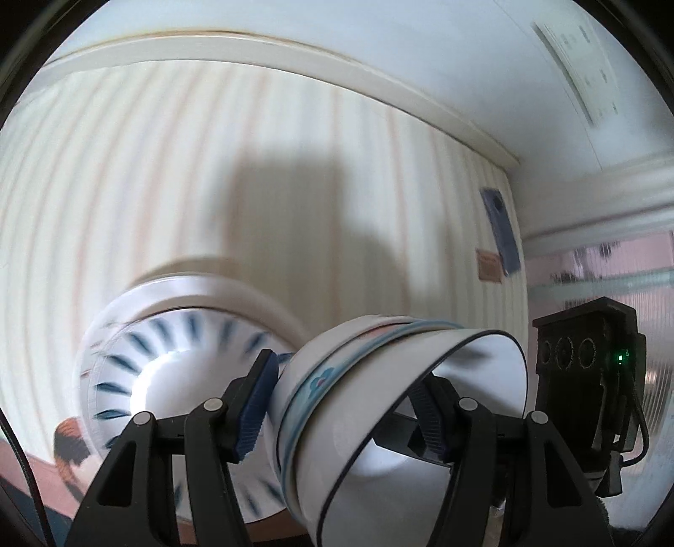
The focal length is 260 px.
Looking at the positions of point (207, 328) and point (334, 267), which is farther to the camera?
point (334, 267)

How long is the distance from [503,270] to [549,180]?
255 millimetres

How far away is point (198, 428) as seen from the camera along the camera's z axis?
6.1cm

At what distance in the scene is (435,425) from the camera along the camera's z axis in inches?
2.80

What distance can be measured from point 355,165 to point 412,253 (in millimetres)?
114

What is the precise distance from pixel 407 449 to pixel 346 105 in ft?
1.103

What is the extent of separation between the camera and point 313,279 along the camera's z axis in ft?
0.729

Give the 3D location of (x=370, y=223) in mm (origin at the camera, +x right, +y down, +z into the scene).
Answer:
(32, -62, 254)

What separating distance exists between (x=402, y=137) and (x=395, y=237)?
14.7cm

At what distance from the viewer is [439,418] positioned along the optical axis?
2.75 inches

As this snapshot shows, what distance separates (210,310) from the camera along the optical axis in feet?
0.503

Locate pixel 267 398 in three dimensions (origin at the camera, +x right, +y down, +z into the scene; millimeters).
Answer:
(-29, 46, 94)

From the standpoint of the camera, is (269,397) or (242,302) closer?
(269,397)

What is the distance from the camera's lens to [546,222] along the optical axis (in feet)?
1.276

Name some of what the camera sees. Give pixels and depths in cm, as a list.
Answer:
- striped tablecloth (210,189): 18.8 cm
- blue phone (501,229): 36.9 cm
- small brown label (489,269): 34.6 cm

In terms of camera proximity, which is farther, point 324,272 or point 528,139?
point 528,139

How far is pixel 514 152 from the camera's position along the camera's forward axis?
0.374 meters

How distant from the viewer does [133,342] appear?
0.426ft
